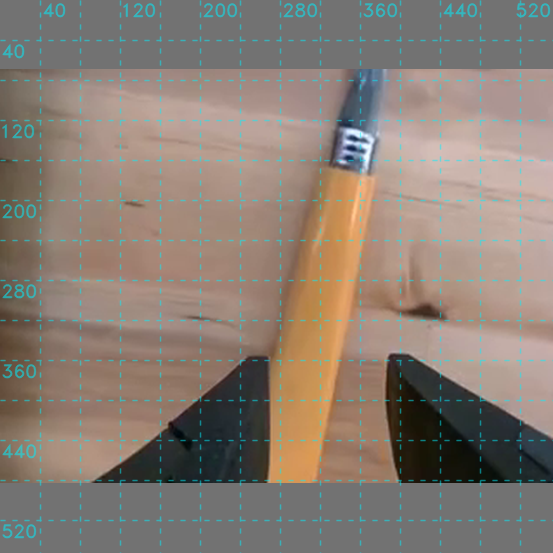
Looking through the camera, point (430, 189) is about 14.3 centimeters away.
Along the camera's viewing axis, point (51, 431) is 15.1 centimeters out.
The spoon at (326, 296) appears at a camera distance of 14.2 centimeters.
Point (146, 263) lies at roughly 14.4 centimeters from the camera.
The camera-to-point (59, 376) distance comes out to 14.8 centimeters.
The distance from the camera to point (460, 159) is 14.1 centimeters.
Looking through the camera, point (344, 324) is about 14.5 centimeters away.
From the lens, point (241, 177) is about 14.0 centimeters away.
